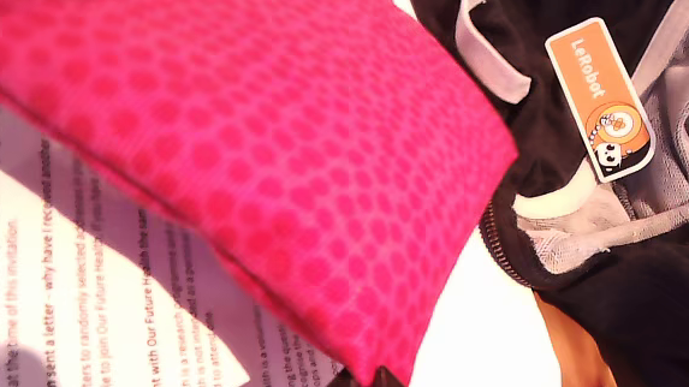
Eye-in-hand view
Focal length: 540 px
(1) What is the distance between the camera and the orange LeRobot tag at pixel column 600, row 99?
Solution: ~330 mm
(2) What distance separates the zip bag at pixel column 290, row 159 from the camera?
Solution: ~127 mm
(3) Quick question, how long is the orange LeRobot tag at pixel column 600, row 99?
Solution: ~99 mm
